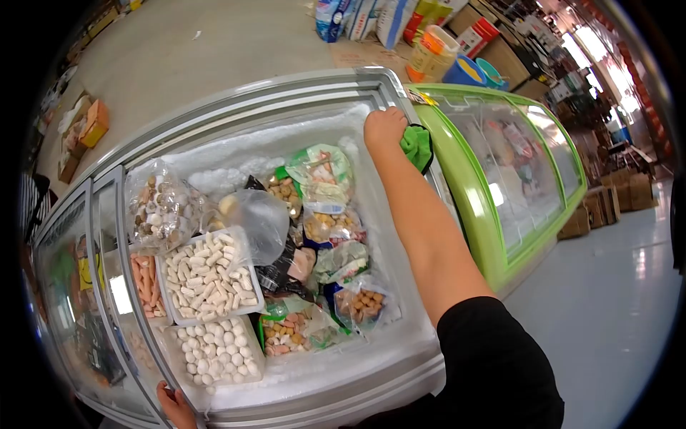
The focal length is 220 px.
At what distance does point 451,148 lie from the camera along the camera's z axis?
457mm

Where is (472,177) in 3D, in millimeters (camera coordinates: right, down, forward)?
(264, -94, 431)

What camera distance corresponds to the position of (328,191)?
66.7 centimetres

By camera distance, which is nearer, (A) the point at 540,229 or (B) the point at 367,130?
(B) the point at 367,130

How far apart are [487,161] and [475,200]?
519 millimetres

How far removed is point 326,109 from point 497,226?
0.480 meters

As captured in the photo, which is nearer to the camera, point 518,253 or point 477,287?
point 477,287

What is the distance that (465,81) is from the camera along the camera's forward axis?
1432 mm

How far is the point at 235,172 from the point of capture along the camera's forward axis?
1.778ft

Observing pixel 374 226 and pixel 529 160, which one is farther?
pixel 529 160

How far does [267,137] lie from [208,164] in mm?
168

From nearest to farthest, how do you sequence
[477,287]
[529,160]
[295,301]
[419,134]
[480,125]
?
[477,287], [419,134], [295,301], [480,125], [529,160]

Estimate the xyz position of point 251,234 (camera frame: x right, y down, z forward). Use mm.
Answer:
(-238, 33, 477)

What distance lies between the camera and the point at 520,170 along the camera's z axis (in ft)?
2.624

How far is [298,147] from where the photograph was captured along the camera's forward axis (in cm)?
59.7

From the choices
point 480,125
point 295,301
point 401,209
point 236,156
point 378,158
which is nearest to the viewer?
point 401,209

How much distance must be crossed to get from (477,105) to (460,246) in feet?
2.314

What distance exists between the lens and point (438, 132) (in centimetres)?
46.7

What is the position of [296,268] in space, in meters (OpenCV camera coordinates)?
(-0.154, 0.132, 0.578)

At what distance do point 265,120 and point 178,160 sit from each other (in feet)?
0.768

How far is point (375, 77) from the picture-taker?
0.463 m

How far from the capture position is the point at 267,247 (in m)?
0.484

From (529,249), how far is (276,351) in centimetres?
79.1
